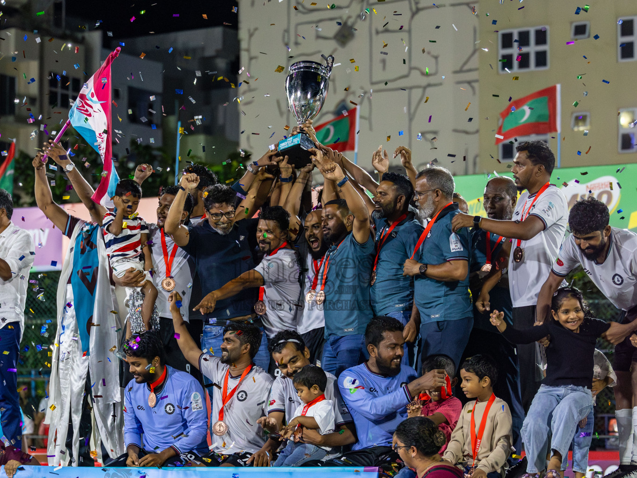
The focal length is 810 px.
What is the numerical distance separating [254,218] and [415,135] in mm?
11817

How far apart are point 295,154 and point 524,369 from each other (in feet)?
7.55

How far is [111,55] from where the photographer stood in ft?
24.2

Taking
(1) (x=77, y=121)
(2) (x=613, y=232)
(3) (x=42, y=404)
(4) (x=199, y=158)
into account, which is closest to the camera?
(2) (x=613, y=232)

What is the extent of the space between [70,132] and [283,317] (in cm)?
1406

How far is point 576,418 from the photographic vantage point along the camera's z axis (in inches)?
193

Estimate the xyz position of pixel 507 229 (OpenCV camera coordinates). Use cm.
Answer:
(124, -6, 535)

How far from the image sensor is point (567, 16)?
18.2 m

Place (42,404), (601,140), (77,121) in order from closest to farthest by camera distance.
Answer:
(77,121) → (42,404) → (601,140)

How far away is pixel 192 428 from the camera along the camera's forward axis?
5.64 m

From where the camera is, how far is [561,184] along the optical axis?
10743 millimetres

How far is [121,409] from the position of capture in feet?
20.2

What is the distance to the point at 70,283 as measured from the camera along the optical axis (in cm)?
625

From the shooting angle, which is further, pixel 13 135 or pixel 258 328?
pixel 13 135

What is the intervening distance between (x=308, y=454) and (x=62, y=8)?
22311mm

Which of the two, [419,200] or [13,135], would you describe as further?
[13,135]

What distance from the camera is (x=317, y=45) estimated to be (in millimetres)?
18753

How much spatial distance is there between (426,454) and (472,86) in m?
14.5

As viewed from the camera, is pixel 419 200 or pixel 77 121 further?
pixel 77 121

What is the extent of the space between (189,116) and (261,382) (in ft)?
74.0

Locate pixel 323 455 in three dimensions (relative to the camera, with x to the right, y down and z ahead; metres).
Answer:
(0.03, 1.38, 5.19)

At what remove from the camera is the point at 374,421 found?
17.1 feet

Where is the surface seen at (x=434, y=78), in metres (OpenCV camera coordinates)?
(2.56, -3.56, 18.05)
